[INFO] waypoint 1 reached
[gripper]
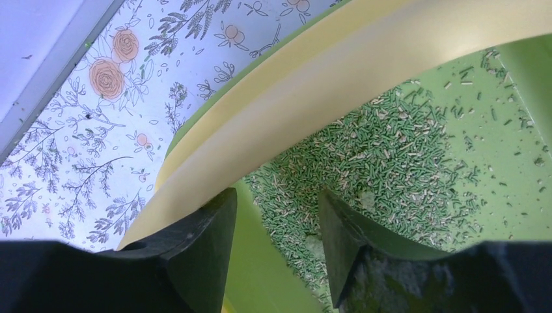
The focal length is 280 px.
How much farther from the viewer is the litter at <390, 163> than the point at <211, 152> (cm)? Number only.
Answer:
12.8
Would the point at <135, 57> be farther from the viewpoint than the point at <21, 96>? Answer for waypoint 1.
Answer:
no
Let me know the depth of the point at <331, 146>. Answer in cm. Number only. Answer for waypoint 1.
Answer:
23.2
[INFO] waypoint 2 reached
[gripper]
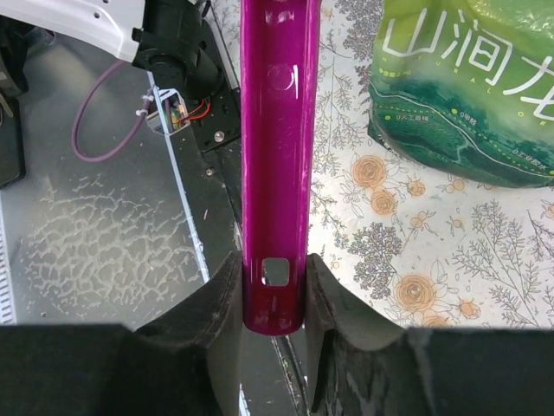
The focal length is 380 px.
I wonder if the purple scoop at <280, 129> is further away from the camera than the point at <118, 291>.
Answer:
no
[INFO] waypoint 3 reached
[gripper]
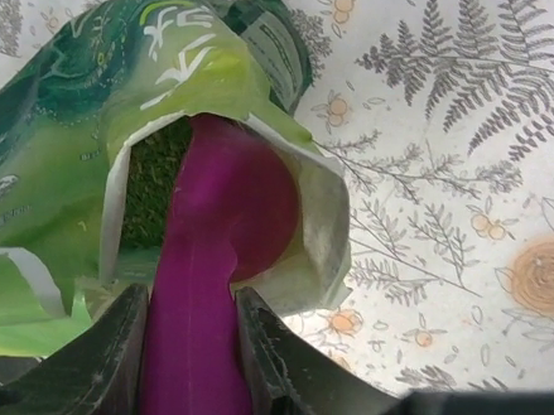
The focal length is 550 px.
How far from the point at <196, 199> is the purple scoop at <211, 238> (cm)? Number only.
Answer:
1.5
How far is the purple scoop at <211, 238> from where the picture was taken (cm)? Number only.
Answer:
14.4
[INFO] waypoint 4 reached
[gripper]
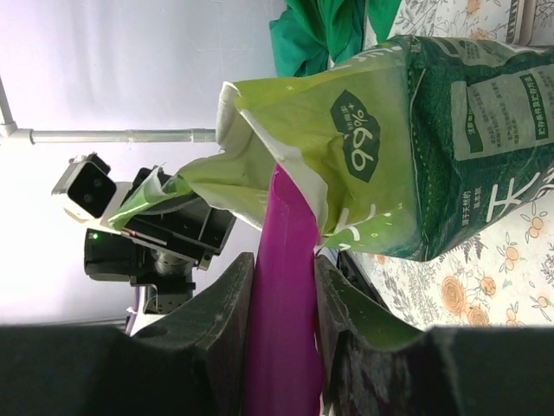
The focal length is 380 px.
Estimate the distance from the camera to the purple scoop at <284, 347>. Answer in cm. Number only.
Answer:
10.0
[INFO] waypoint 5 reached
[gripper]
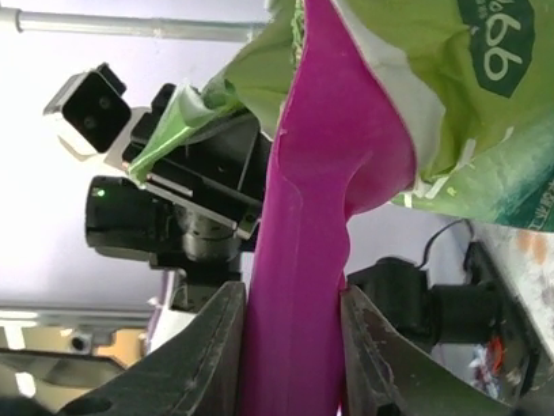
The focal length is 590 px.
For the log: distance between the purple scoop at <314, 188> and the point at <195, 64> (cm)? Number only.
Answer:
68.2
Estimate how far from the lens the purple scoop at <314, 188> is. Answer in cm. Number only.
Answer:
15.0
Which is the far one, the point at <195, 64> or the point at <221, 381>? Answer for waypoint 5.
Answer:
point at <195, 64>
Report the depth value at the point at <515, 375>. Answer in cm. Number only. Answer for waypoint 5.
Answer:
52.7
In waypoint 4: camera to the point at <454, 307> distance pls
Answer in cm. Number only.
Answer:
37.9
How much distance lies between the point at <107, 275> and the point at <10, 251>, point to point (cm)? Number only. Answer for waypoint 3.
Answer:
3.1
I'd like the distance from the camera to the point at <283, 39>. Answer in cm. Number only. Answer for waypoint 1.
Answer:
22.3
